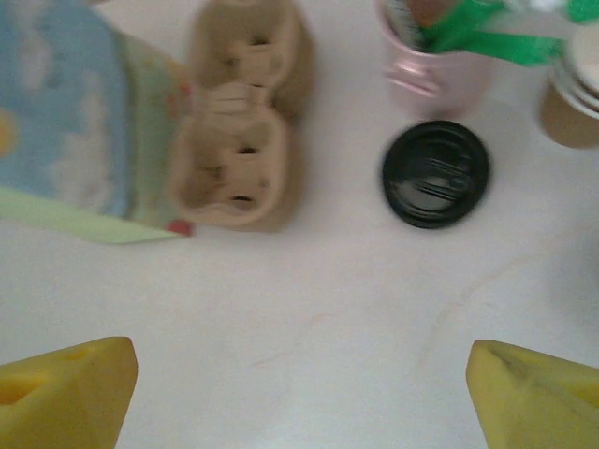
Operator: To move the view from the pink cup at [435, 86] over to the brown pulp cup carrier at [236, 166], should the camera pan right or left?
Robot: left
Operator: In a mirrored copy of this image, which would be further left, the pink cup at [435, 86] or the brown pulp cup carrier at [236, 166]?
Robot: the pink cup
